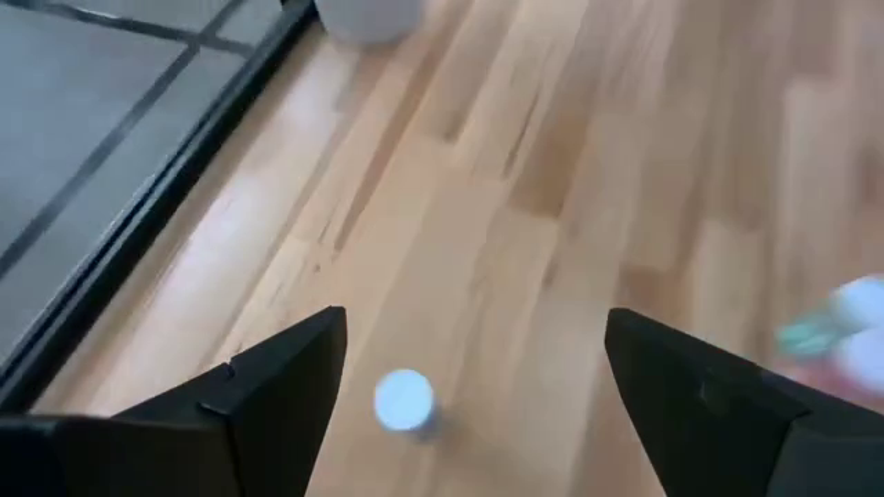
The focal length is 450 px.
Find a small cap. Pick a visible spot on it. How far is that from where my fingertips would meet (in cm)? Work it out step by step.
Where the fingertips would meet: pixel (486, 330), depth ≈ 11.0 cm
Small cap: pixel (404, 391), depth ≈ 20.7 cm
Ahead = object depth − fingertip depth = 20.7 − 11.0 = 9.7 cm
Right of the fingertips ≈ -2.9 cm
Down from the fingertips ≈ 4.5 cm
Distance = √(ahead² + right² + down²) = √(9.7² + (-2.9)² + 4.5²) = 11.1 cm
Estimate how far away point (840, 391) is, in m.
0.243
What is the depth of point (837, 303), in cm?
23.7
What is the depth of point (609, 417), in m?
0.249
